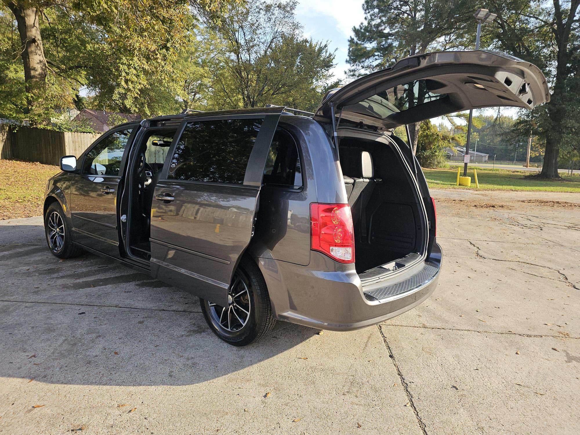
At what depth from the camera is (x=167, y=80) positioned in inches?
619

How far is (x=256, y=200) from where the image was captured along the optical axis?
2838 millimetres

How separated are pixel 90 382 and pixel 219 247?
1.31 meters

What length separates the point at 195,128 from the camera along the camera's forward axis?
361 cm

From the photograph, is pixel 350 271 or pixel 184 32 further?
pixel 184 32

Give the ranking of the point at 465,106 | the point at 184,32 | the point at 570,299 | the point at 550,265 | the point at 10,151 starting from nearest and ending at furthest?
the point at 465,106, the point at 570,299, the point at 550,265, the point at 184,32, the point at 10,151

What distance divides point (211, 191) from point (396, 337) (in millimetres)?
2139

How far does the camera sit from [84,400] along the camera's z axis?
99.4 inches

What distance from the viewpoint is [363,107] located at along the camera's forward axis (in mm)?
3154

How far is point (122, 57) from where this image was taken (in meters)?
15.9

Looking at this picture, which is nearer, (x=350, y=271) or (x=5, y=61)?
(x=350, y=271)

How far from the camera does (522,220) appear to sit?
31.9 ft

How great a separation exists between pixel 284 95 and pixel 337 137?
2535 cm

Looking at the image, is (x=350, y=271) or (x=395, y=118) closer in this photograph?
(x=350, y=271)

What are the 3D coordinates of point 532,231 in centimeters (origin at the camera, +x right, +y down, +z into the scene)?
(535, 32, 839)

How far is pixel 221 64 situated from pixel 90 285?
1097 inches

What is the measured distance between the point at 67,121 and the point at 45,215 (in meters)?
18.5

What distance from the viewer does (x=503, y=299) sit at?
4523mm

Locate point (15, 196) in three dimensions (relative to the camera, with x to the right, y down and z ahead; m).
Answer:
(-7.61, -0.58, 10.55)

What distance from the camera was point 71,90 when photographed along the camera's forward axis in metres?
20.9

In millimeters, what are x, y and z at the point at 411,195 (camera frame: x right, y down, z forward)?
(1273, -230, 3996)

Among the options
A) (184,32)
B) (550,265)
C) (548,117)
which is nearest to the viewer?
(550,265)

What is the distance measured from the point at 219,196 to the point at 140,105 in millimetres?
25222
